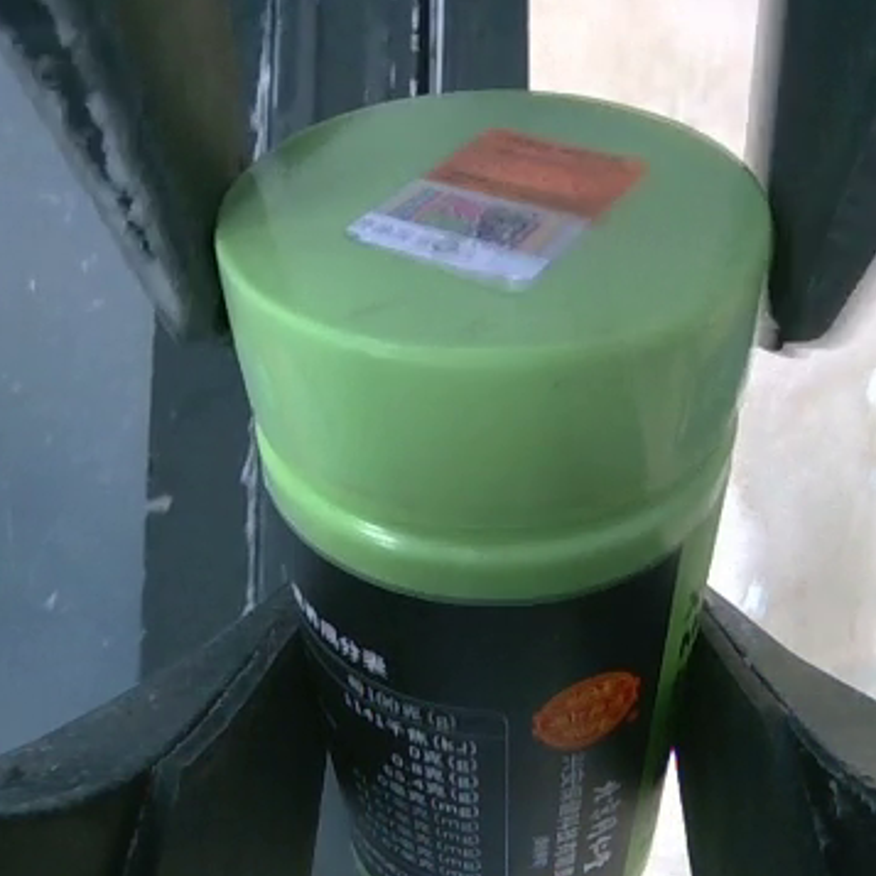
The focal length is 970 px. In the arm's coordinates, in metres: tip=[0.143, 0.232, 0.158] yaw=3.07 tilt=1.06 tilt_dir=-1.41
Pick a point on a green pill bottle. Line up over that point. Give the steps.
Green pill bottle: at (496, 288)
Spot straight below the gripper: (700, 605)
Gap right in the image ≈ 0.030 m (as if seen from straight overhead; perspective puts the point's pixel left of the landing spot)
Gap up in the image ≈ 0.022 m
Image right, in the arm's axes = (cos(yaw), sin(yaw)) = (cos(3.07), sin(3.07)) = (-0.997, 0.072)
Image up, in the arm's axes = (-sin(yaw), cos(yaw)) = (-0.072, -0.997)
Move = gap right · image right + gap up · image up = 0.030 · (-0.997, 0.072) + 0.022 · (-0.072, -0.997) = (-0.031, -0.020) m
Target = tip + move = (0.143, 0.232) + (-0.031, -0.020) = (0.112, 0.212) m
Distance to move = √((-0.031)² + (-0.020)²) = 0.037 m
Lined up before the move (within 0.02 m)? 0.037 ≥ 0.02, so no
